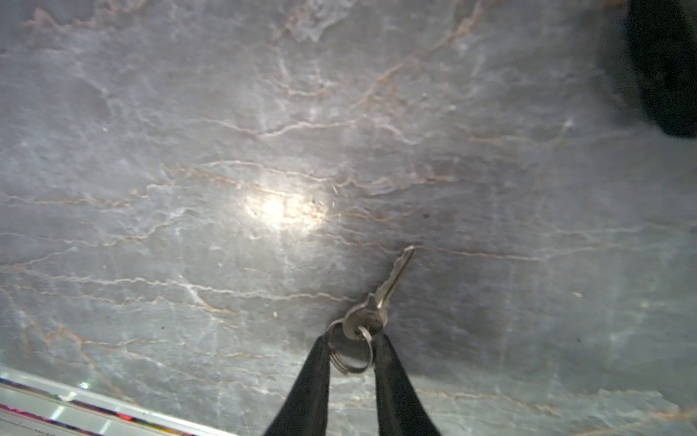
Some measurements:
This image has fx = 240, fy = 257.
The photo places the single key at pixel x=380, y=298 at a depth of 3.5 inches.
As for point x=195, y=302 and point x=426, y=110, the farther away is point x=195, y=302.
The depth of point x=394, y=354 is 3.2 inches.
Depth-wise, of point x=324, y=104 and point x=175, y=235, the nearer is point x=324, y=104.
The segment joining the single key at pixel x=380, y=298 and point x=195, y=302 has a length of 3.1 inches.
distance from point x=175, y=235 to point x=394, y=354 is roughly 3.5 inches
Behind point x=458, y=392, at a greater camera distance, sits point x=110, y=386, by 1.5 inches.
